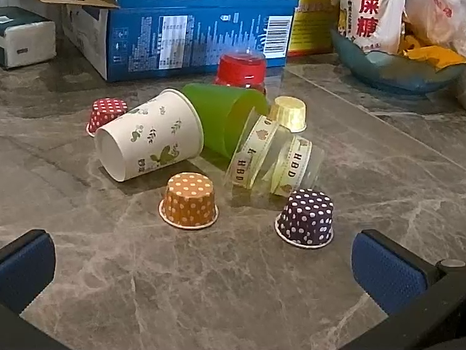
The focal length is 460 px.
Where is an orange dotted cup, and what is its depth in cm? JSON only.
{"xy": [189, 201], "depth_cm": 36.5}
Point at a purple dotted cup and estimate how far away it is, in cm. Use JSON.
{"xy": [305, 219], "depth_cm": 35.8}
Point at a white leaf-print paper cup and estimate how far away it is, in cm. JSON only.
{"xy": [150, 134], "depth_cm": 40.6}
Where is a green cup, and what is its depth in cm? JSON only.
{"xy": [225, 110], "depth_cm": 44.2}
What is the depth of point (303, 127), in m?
0.558
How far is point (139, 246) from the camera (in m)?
0.348
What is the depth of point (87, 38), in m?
0.667
